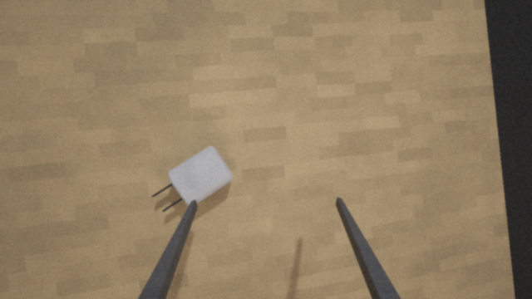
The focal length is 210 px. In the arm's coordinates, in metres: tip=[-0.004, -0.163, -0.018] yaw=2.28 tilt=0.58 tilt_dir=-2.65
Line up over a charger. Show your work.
Charger: pixel (199, 176)
Spot straight below the gripper: (259, 190)
Offset right in the picture ≈ -0.044 m
Offset up in the picture ≈ 0.016 m
Picture right, in the arm's axes = (cos(yaw), sin(yaw)) = (cos(2.28), sin(2.28)) = (-0.651, 0.759)
Picture up, in the arm's axes = (-sin(yaw), cos(yaw)) = (-0.759, -0.651)
Move = offset right × picture right + offset up × picture up = -0.044 × (-0.651, 0.759) + 0.016 × (-0.759, -0.651) = (0.017, -0.044) m
Target = tip + move = (-0.004, -0.163) + (0.017, -0.044) = (0.013, -0.207) m
Distance to move = √(0.017² + (-0.044)²) = 0.047 m
Already lined up (within 0.02 m)? 0.047 ≥ 0.02, so no
